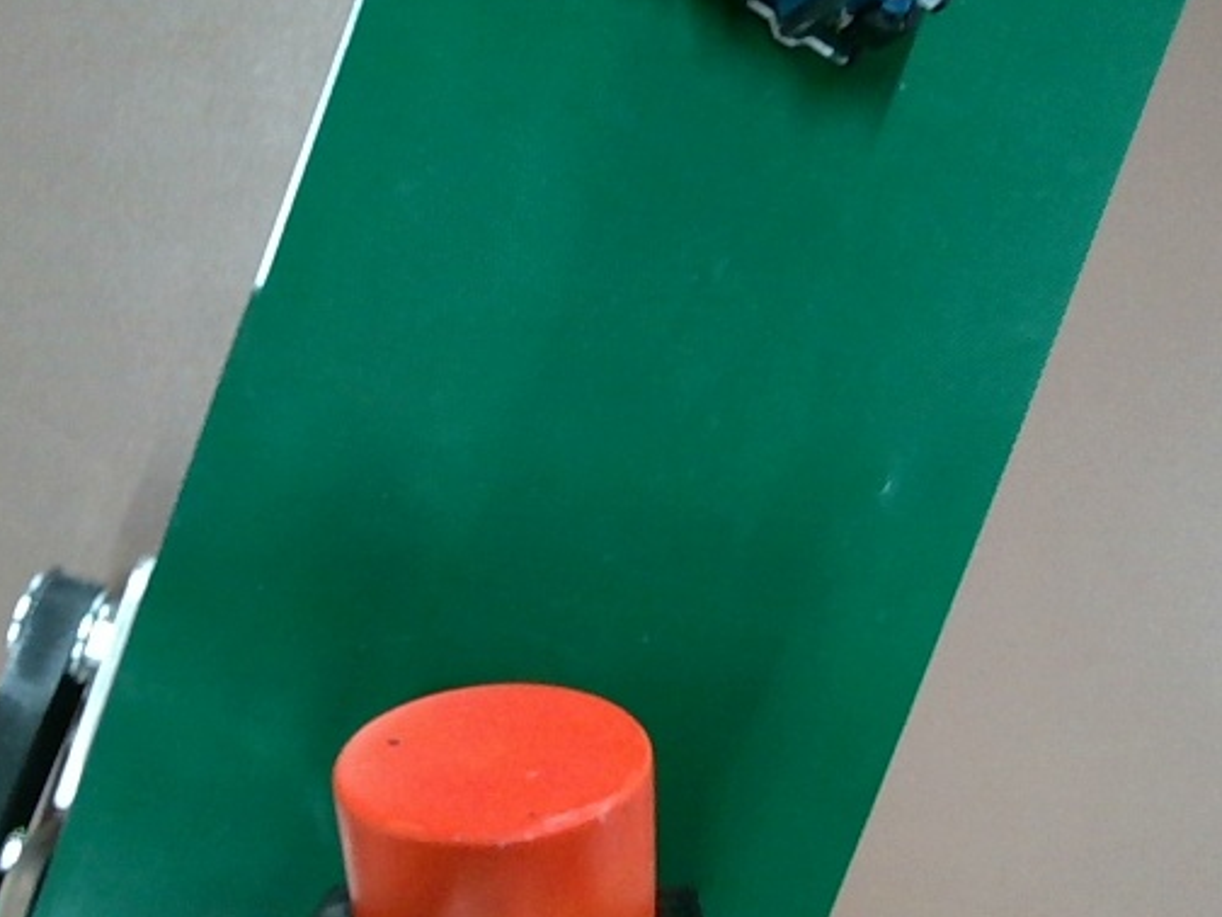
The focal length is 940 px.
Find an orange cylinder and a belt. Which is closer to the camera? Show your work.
Orange cylinder: at (493, 838), depth ≈ 11.3 cm
Belt: at (711, 474), depth ≈ 17.8 cm
Compare the depths: 11.3 < 17.8
Answer: orange cylinder
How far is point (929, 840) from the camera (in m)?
0.28
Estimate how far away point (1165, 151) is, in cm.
26.9
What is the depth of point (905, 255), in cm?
18.0
